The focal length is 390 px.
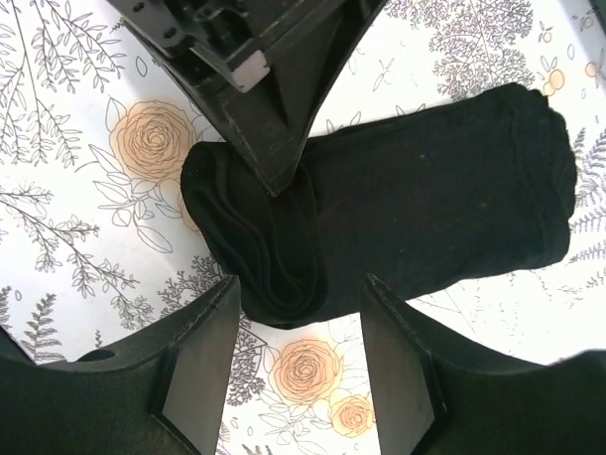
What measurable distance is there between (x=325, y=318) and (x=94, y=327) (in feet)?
0.39

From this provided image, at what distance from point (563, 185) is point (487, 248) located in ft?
0.20

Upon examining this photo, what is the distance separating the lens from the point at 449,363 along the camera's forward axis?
6.8cm

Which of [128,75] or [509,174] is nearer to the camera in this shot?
[128,75]

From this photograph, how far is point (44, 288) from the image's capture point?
0.19 meters

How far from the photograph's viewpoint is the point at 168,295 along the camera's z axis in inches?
7.92

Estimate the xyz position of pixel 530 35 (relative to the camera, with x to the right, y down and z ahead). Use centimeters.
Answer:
(12.9, -10.9, 22.2)

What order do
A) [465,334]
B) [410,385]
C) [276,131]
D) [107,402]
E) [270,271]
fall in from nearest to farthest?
[107,402]
[410,385]
[276,131]
[270,271]
[465,334]

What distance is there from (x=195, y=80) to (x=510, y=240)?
0.622ft

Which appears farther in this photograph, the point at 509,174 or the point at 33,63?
the point at 509,174

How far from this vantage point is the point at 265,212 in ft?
0.58

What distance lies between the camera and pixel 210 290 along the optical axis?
0.12 m

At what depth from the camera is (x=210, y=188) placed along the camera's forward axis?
170mm

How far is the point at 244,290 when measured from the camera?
18.0 cm

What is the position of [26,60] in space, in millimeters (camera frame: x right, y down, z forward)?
(-127, -77, 178)

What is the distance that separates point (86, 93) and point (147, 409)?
0.564ft

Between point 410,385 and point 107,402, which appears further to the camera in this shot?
point 410,385

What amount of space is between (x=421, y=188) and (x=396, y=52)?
7.4 cm

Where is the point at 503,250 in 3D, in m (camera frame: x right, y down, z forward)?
(0.113, 0.013, 0.218)

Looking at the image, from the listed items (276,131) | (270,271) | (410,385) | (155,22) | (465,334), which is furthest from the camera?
(465,334)

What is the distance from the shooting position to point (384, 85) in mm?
210

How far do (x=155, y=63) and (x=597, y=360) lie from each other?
0.20 m

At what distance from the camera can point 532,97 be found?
218 mm
